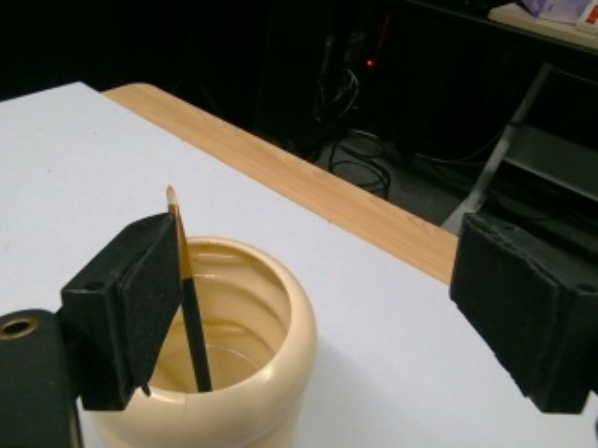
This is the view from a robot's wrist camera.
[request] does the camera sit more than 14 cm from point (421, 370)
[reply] Yes
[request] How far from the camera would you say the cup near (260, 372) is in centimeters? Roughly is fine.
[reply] 15 cm from the camera.
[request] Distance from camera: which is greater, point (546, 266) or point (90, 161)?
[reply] That would be point (90, 161).
